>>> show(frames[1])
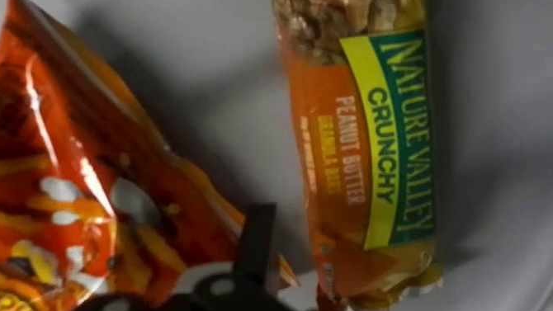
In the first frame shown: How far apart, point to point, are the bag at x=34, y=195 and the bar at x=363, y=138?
~9.2 centimetres

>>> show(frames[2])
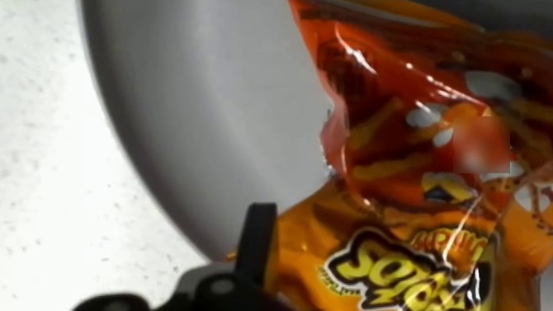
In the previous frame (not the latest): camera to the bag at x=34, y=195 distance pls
16.9 centimetres.

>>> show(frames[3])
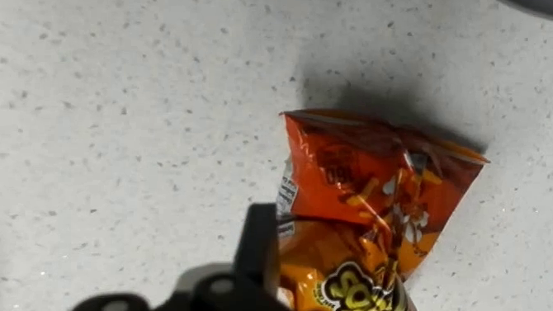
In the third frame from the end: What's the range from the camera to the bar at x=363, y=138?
17.6 centimetres or so.

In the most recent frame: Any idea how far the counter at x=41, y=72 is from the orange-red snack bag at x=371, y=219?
Around 14.3 centimetres, point to point.

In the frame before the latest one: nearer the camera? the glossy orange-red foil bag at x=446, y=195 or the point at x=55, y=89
Closer: the glossy orange-red foil bag at x=446, y=195

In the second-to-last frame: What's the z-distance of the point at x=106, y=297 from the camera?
That's 11.1 centimetres.

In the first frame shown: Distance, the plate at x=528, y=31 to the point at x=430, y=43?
Approximately 3.0 centimetres.

